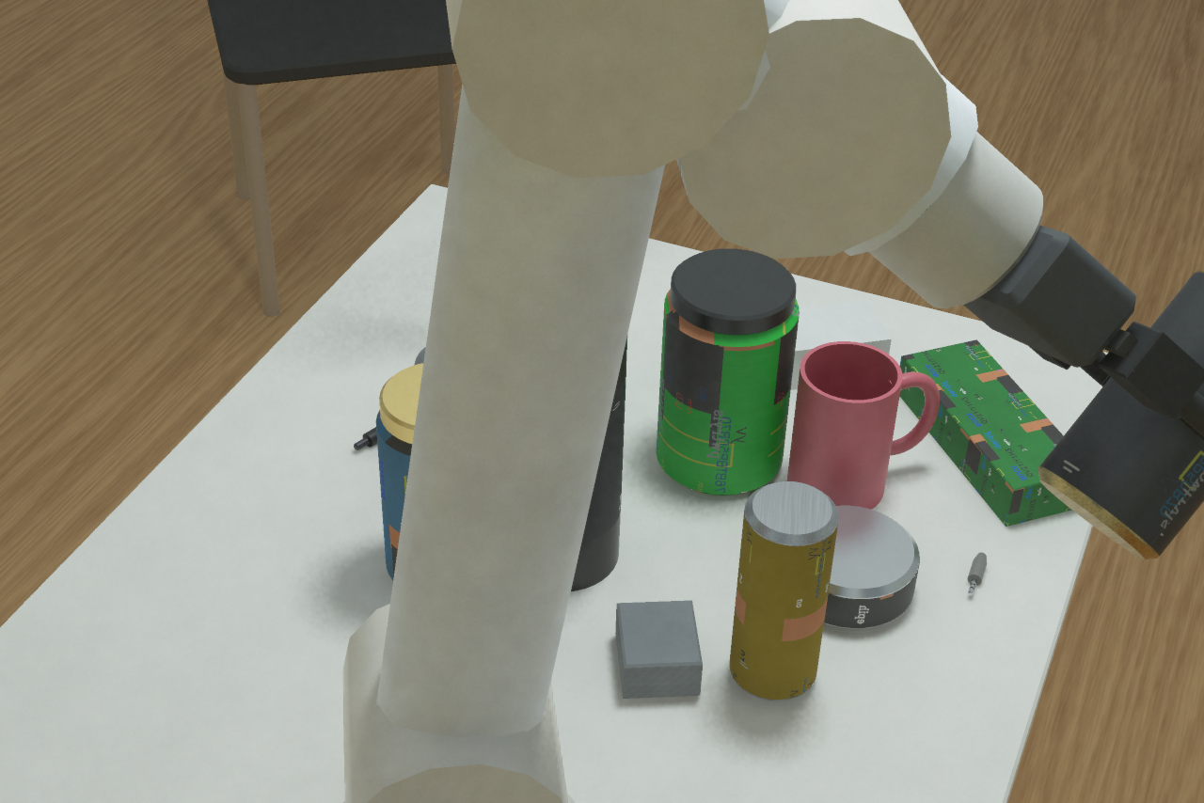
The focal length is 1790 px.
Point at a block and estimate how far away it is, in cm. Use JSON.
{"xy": [658, 649], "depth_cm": 105.9}
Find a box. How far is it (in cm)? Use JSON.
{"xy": [988, 429], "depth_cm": 122.3}
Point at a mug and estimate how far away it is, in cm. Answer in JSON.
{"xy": [851, 430], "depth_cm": 115.3}
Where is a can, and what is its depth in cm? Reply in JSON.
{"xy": [870, 570], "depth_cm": 110.8}
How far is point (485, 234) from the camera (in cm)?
67.1
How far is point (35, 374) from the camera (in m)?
2.84
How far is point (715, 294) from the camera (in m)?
1.14
